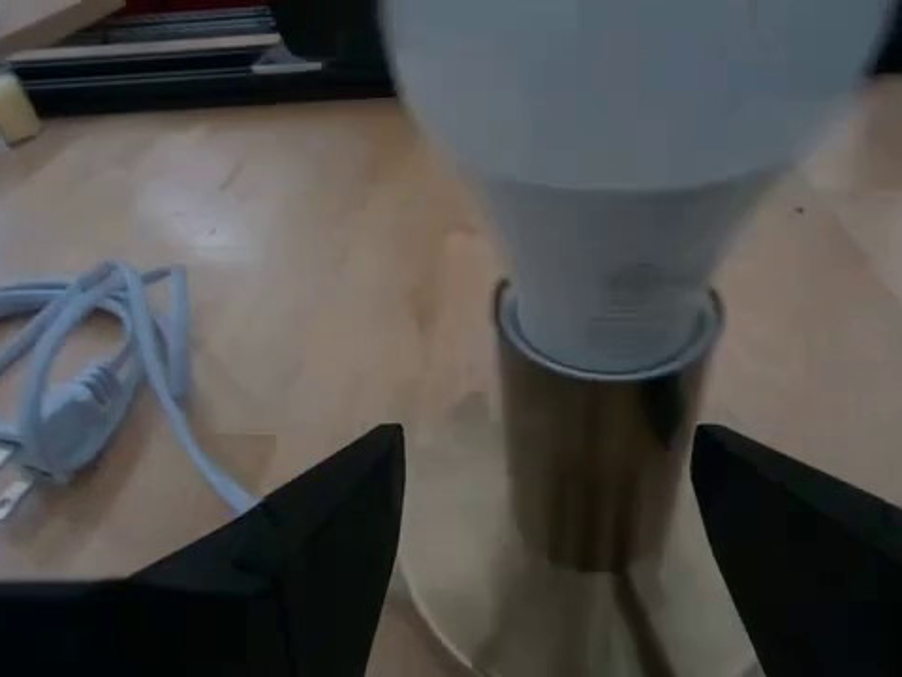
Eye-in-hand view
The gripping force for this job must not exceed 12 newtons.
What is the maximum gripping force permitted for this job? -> The maximum permitted gripping force is 12 newtons.
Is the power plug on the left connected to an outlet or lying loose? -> The plug is lying loose and is not connected to an outlet.
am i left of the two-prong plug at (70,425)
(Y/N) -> N
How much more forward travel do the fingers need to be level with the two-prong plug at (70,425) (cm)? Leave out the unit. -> 7
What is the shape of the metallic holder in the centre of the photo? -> The metallic holder is cylindrical.
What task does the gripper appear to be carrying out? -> The gripper appears to be handling a light bulb at the socket of a lamp.
